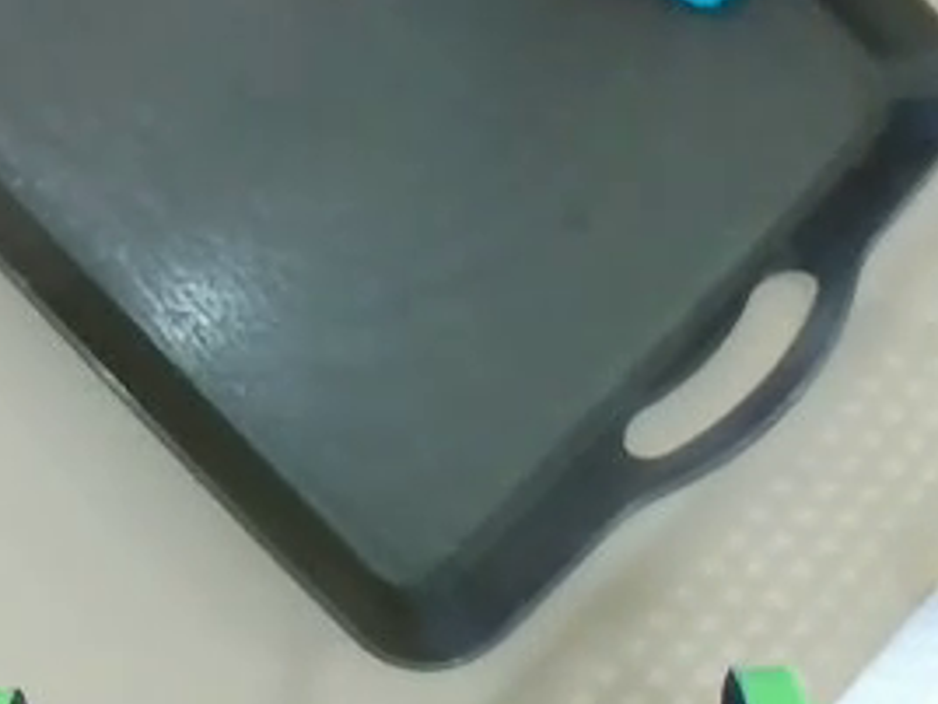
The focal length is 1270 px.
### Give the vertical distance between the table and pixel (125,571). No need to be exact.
Approx. 0.00 m

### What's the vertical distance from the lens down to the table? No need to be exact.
Approx. 0.40 m

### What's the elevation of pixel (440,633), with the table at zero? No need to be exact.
Approx. 0.02 m

